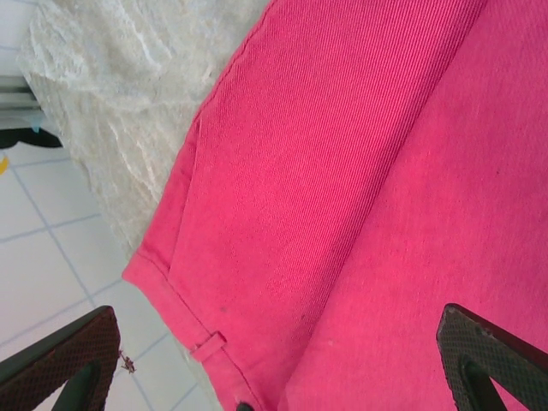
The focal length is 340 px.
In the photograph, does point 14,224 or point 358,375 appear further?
point 14,224

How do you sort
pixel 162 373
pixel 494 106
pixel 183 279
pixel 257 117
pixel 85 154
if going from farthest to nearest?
1. pixel 162 373
2. pixel 85 154
3. pixel 183 279
4. pixel 257 117
5. pixel 494 106

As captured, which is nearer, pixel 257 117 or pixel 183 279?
pixel 257 117

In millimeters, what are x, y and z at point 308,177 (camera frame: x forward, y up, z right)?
(203, 19, 22)

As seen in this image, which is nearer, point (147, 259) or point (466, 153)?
point (466, 153)

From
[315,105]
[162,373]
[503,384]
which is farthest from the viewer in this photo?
[162,373]

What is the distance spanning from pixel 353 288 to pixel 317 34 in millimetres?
146

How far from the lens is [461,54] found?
145mm

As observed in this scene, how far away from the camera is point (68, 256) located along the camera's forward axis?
362 mm

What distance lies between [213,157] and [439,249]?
15.4cm

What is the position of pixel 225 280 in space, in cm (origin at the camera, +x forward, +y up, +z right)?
(26.5, -5.7, -3.7)

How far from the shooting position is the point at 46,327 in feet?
1.05

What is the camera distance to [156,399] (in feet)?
1.20

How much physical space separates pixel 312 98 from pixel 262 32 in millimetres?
49

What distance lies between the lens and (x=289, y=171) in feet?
0.69

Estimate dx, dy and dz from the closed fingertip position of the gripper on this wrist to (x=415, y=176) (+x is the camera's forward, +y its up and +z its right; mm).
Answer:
(74, 49, 71)

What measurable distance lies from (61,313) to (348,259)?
0.983 feet

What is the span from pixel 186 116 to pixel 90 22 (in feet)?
0.40

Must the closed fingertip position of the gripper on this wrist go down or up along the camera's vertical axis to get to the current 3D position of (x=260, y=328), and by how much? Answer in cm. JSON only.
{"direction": "down", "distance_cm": 6.0}

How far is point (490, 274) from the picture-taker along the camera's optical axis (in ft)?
0.52

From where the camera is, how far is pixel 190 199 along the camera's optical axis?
0.844 ft

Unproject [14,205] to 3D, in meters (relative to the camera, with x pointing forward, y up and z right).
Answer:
(0.345, 0.004, -0.269)

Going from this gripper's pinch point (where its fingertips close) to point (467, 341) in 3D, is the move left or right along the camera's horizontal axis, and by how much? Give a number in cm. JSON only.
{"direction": "right", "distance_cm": 4.6}

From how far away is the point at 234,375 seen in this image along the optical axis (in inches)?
11.30

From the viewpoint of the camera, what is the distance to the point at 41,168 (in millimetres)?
380

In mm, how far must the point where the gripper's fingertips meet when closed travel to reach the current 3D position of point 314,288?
133

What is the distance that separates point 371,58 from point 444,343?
0.437 ft
